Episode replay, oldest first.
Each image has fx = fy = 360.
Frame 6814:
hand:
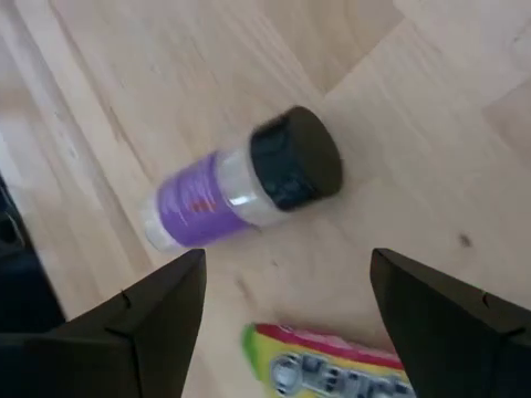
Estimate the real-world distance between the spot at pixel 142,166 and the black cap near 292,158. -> 161 mm
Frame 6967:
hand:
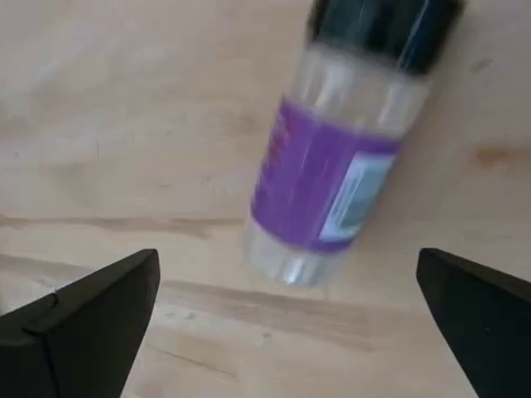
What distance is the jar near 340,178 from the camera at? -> 121 mm
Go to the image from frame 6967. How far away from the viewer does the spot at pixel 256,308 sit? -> 225 mm
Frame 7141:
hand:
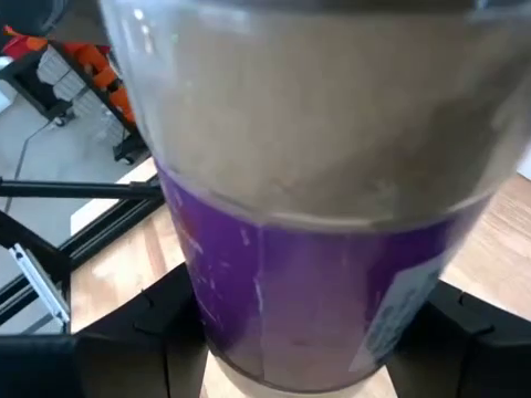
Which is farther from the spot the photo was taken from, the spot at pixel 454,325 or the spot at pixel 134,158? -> the spot at pixel 134,158
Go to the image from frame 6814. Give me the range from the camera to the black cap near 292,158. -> 147 mm
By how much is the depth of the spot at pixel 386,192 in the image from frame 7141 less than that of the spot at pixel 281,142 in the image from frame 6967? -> 77 mm
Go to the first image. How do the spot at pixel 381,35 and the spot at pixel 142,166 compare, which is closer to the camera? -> the spot at pixel 381,35
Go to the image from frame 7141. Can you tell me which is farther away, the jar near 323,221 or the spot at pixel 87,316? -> the spot at pixel 87,316
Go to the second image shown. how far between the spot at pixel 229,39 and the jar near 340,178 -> 97 mm
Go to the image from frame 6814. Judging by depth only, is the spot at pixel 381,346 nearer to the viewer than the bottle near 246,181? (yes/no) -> no
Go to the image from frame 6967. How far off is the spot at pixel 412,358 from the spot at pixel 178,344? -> 183 mm
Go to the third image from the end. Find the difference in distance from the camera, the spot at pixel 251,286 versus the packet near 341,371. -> 57 mm
